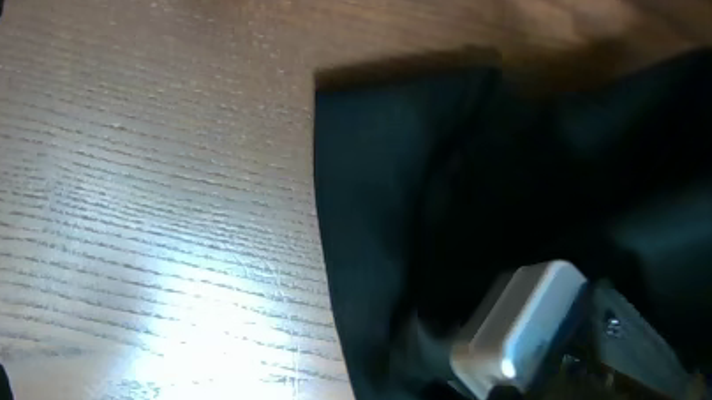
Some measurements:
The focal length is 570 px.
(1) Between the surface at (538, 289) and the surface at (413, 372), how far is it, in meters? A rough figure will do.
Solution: approx 0.13 meters
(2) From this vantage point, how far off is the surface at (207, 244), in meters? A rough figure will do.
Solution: It's about 0.25 meters away.
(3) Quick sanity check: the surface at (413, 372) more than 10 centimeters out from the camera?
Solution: yes
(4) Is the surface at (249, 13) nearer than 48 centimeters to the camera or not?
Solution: yes
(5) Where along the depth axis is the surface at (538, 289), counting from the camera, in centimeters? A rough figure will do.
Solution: About 17 centimeters from the camera.
